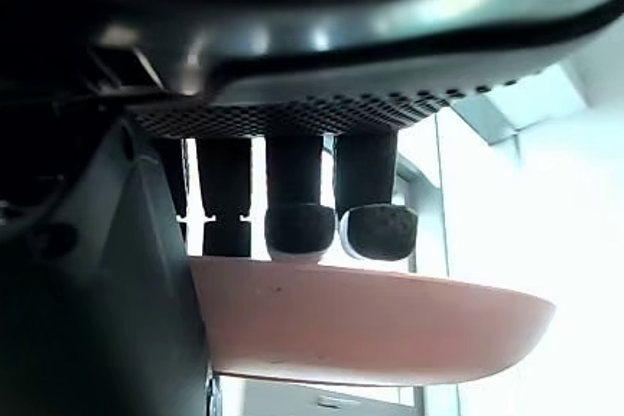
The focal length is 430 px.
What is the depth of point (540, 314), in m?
0.100
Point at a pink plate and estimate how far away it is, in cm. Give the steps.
Pixel: (285, 322)
Edges: (363, 385), (373, 272)
Apparent size = sqrt((373 - 363)^2 + (385 - 272)^2) = 113 px
True size: about 2.5 cm
Distance from the camera = focal length * true size / apparent size = 430 * 2.5 / 113 = 9.5 cm
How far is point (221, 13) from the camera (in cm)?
4.8
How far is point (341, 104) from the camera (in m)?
0.080
